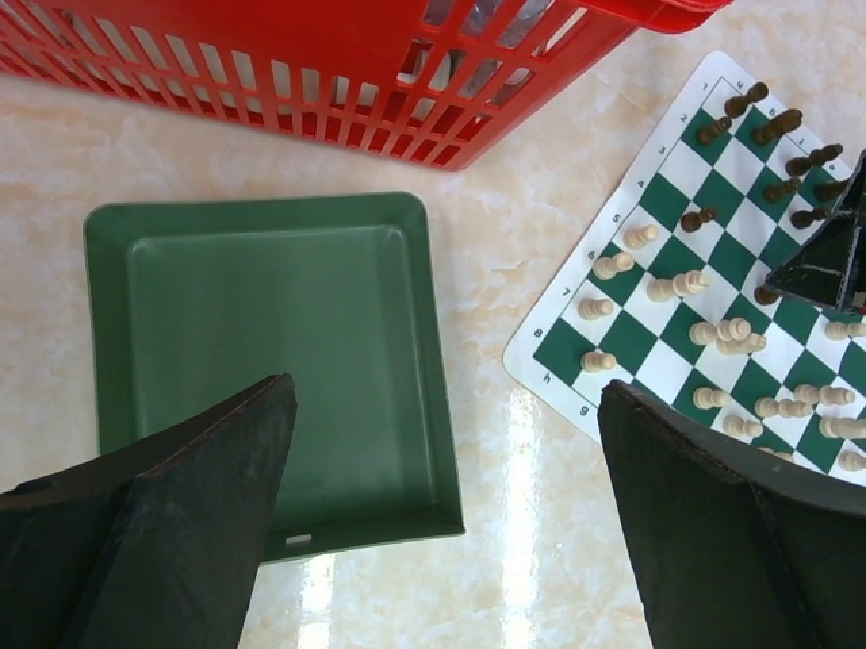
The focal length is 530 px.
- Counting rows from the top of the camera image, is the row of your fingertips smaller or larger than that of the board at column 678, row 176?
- larger
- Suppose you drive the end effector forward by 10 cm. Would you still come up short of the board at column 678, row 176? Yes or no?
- yes
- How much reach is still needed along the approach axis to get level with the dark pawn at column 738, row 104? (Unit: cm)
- 33.5 cm
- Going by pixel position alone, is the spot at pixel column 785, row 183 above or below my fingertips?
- above
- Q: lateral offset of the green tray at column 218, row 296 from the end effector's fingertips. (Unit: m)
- left: 0.144 m
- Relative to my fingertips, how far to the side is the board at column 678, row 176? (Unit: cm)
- right: 18.8 cm
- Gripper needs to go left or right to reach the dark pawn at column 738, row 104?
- right
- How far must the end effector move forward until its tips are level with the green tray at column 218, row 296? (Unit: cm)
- 14.8 cm
